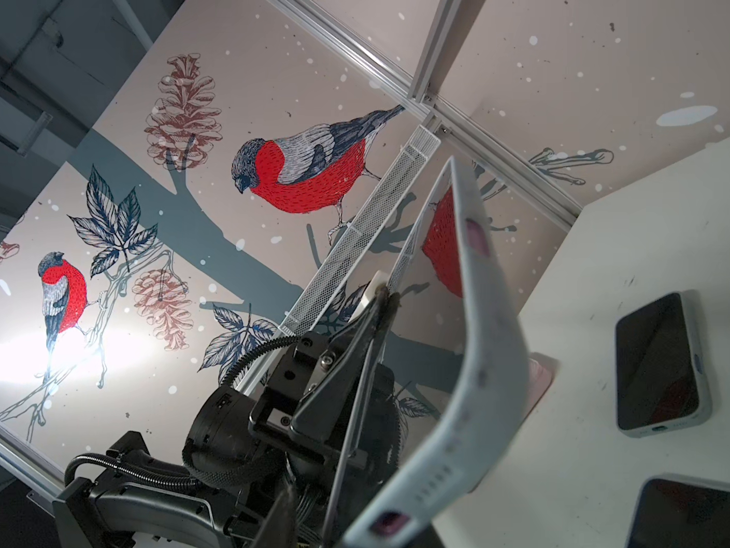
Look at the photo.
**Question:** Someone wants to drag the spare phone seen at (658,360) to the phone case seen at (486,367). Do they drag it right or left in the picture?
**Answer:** Left

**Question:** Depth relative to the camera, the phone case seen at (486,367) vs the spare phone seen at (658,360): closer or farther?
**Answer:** Closer

